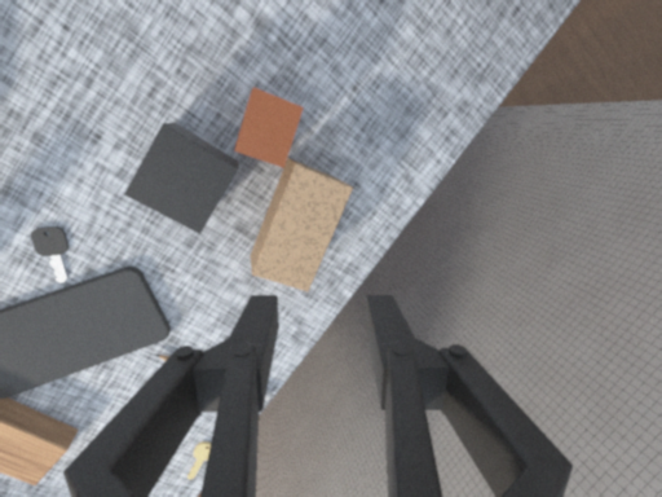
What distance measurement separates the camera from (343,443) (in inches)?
29.49

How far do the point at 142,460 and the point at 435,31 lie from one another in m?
0.355

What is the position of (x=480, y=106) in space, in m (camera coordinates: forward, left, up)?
(0.352, -0.138, 0.131)

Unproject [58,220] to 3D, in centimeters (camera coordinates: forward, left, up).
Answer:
(30.1, 21.5, 2.2)

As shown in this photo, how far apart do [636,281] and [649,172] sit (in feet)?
0.580

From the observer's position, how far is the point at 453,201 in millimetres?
896

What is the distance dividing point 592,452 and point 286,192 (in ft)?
1.438

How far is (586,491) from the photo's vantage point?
406 millimetres

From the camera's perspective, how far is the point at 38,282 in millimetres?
312

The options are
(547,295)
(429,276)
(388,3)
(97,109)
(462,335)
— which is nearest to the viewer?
(97,109)

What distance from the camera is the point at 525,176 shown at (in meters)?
0.744

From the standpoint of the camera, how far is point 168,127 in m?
0.249

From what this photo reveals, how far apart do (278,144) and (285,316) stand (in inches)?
6.90

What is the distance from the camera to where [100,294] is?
1.045 ft

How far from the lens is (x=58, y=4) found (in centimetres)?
26.0

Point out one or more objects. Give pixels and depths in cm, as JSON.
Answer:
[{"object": "block", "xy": [268, 127], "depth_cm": 26.3}, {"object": "key", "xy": [52, 247], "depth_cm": 30.3}, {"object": "box", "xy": [299, 225], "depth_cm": 29.8}, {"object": "phone", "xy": [78, 329], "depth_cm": 32.3}]

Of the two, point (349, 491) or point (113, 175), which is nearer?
point (113, 175)

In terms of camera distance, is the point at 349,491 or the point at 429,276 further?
the point at 429,276
